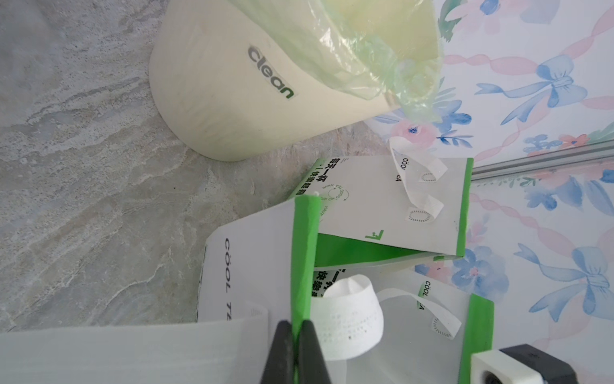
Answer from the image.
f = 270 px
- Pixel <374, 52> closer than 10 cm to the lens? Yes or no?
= no
